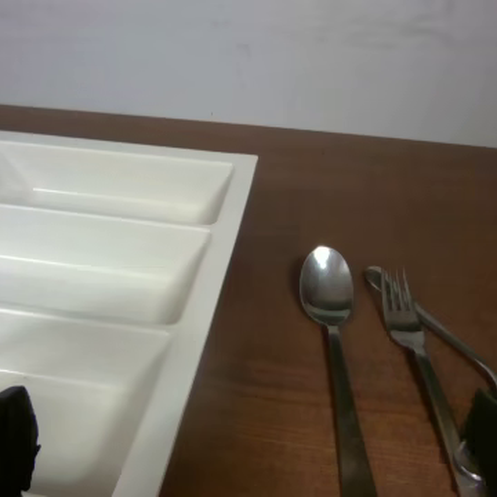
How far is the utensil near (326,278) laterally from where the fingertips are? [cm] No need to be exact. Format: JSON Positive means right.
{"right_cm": 6}

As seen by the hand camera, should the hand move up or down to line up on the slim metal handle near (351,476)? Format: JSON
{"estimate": "down"}

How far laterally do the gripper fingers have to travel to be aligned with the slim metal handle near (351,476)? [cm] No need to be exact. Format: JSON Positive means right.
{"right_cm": 5}

